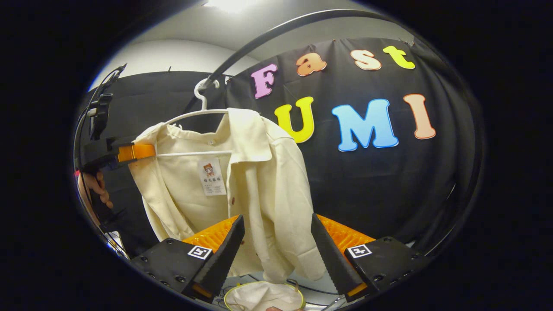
What's the straight distance from point (197, 166) over to point (385, 115)? Answer in m.
0.795 meters

What's the z-distance of point (280, 67) from the camera? Answer in m.
0.810 meters

Estimate the distance between the camera and point (231, 78). Answer in m.
1.074 meters

Where along the depth axis is point (197, 166), counting from the camera? Answer in m.
0.229 meters

Tell me the distance from the viewpoint to point (236, 106). Answer in m.
1.068 meters

What's the camera-distance offset of point (293, 136) beyond point (385, 115)? Answer in m.
0.319 meters

Distance of point (305, 138) from camera < 0.4 meters?
nope

Find the real distance, not the image one, between point (293, 136) and point (231, 78). Answer in m.
0.938 meters

